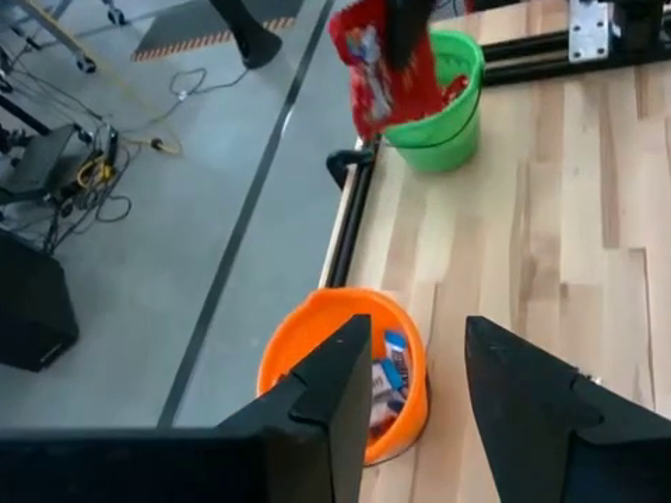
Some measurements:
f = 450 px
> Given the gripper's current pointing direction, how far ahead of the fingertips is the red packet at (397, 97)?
20 cm.
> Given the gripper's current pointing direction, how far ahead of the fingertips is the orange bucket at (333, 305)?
33 cm.
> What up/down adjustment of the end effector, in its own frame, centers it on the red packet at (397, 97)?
5 cm up.
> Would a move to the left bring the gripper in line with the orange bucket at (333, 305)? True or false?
True.
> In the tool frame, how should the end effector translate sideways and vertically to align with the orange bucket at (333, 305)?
6 cm to the left / 15 cm down.
